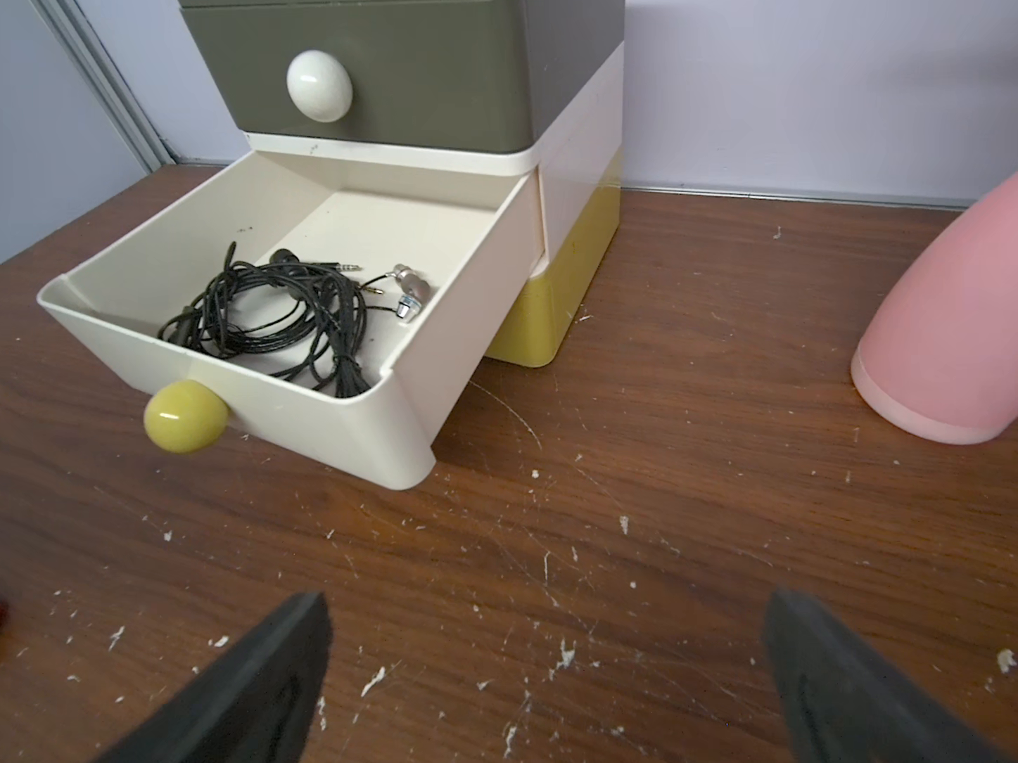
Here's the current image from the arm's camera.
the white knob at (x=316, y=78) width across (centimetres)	3
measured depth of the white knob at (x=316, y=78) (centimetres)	23
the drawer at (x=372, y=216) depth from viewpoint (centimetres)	33
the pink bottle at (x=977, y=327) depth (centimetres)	23
